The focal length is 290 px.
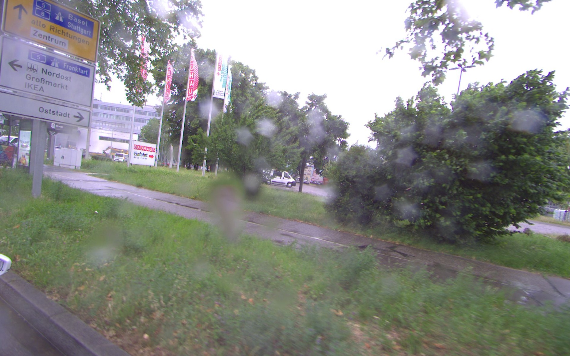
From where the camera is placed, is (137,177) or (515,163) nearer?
(515,163)

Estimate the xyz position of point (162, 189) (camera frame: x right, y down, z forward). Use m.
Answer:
(-6.08, 0.18, 14.37)

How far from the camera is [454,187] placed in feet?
25.6

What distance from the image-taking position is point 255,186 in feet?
47.2

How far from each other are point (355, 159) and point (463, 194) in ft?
12.8

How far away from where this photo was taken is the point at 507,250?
8298 millimetres

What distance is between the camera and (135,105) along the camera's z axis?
10622 millimetres

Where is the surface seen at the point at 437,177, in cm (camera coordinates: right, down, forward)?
(437, -22, 847)

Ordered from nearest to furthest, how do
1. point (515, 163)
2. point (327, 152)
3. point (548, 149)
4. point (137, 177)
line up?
point (515, 163), point (548, 149), point (137, 177), point (327, 152)

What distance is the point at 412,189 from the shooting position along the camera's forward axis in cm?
936

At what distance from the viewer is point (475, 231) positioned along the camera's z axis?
8.06 meters

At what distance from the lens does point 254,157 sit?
13.6 metres

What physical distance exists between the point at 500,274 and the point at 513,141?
304 centimetres

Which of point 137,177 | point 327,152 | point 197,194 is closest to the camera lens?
point 197,194

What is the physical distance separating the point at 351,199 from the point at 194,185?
35.2 feet

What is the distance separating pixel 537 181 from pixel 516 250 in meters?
1.90

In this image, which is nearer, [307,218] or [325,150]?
[307,218]

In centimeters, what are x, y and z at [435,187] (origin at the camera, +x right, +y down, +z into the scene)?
(426, 4, 833)

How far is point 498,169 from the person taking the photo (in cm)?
736

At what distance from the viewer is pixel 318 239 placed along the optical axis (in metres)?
7.77

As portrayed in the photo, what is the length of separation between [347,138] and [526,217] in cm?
1307

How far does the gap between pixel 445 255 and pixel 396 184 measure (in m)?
3.09

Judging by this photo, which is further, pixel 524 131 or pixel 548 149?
pixel 548 149
